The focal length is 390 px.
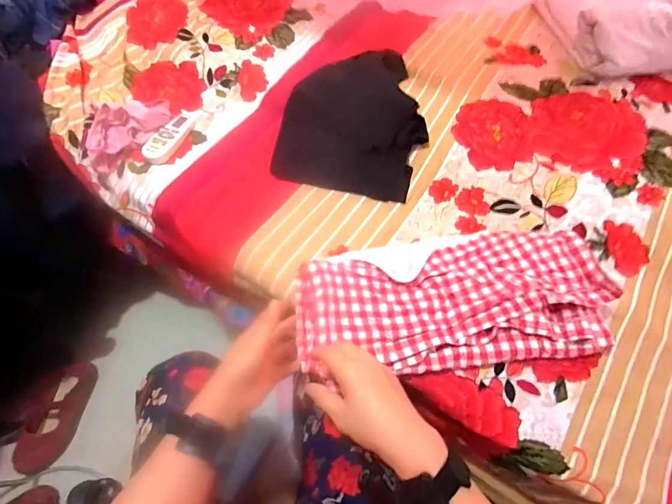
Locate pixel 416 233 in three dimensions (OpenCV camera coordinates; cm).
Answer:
(12.3, -2.8, 60.3)

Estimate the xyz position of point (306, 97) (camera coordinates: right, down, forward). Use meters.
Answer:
(-0.053, -0.269, 0.672)

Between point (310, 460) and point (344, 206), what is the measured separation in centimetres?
36.3

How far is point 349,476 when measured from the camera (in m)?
0.47

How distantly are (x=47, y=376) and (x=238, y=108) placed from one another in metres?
0.74

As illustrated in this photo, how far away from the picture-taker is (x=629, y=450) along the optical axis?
0.48m

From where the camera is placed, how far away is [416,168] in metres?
0.66

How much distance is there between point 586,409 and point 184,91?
0.80 meters

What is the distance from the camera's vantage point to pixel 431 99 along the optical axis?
68.4 centimetres

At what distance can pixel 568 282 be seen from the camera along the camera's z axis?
0.53 m

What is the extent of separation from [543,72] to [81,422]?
125.9cm

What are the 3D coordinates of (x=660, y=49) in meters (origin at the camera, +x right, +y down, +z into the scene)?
(0.641, -0.400, 0.776)

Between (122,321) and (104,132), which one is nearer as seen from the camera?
(104,132)

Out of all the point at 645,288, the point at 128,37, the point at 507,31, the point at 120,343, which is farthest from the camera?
the point at 120,343

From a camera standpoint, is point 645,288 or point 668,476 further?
point 645,288

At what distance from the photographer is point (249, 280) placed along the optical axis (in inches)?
22.90

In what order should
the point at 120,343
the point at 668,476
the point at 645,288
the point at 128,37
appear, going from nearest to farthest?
the point at 668,476, the point at 645,288, the point at 128,37, the point at 120,343

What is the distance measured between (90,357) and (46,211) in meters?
0.37

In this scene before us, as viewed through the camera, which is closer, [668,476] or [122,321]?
[668,476]

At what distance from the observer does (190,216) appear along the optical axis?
60.8cm

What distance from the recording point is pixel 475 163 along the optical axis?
66.2cm

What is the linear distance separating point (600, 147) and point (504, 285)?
1.133ft

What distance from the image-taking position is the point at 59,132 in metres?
0.64
